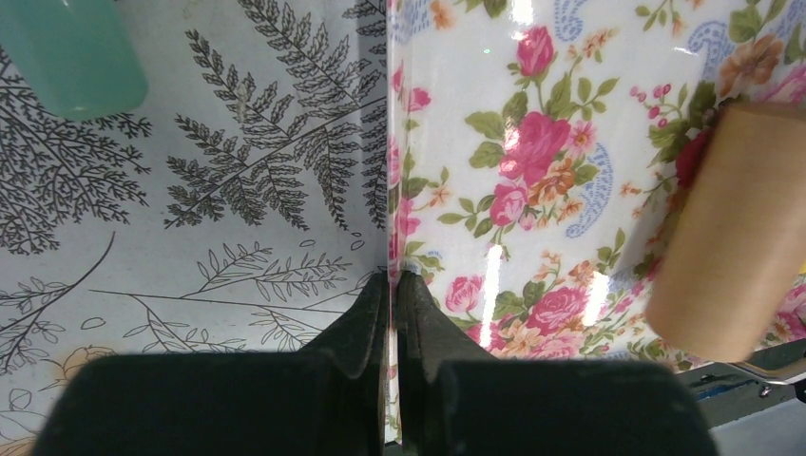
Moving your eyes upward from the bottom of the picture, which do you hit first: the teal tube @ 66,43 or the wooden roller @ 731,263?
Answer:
the wooden roller
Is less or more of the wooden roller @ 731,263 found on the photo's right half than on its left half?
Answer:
more
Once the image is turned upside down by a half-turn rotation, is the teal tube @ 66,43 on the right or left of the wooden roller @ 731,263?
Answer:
right
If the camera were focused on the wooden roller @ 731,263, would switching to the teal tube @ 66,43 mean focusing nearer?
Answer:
yes
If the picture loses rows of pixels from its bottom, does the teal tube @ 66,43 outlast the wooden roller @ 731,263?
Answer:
yes
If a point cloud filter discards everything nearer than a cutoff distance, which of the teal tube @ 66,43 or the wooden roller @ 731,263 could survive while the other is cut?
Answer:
the wooden roller
